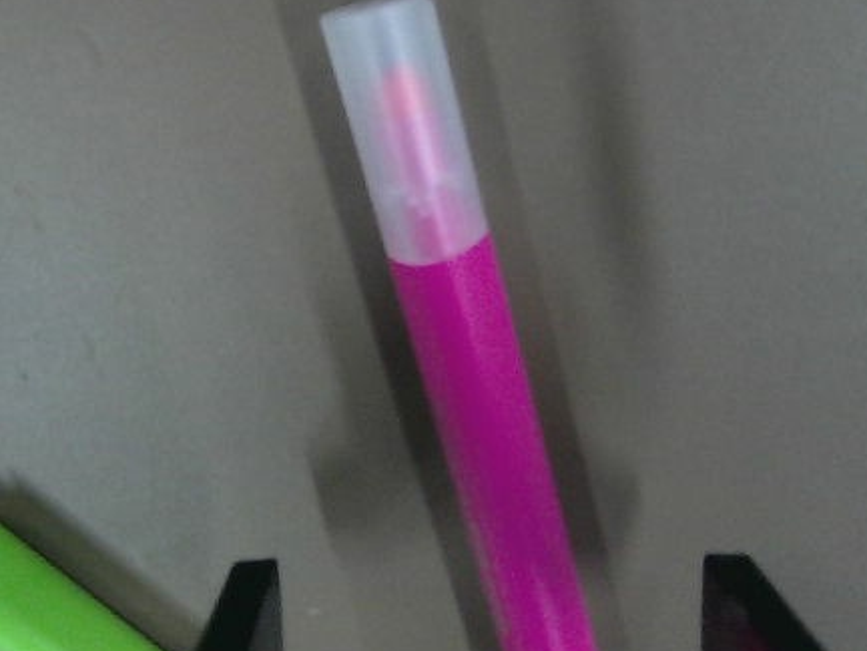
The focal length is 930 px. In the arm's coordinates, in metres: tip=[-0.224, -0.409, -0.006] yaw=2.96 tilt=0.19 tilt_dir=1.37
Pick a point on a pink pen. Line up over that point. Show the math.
Pink pen: pixel (486, 445)
Spot straight below the gripper: (488, 597)
Offset right in the picture ≈ -0.001 m
Offset up in the picture ≈ 0.033 m
Picture right, in the arm's axes = (cos(yaw), sin(yaw)) = (cos(2.96), sin(2.96)) = (-0.984, 0.181)
Picture up, in the arm's axes = (-sin(yaw), cos(yaw)) = (-0.181, -0.984)
Move = offset right · picture right + offset up · picture up = -0.001 · (-0.984, 0.181) + 0.033 · (-0.181, -0.984) = (-0.005, -0.033) m
Goal = tip + move = (-0.224, -0.409) + (-0.005, -0.033) = (-0.229, -0.442) m
Length of the move = √((-0.005)² + (-0.033)²) = 0.033 m
Lined up already (within 0.02 m)? 0.033 ≥ 0.02, so no
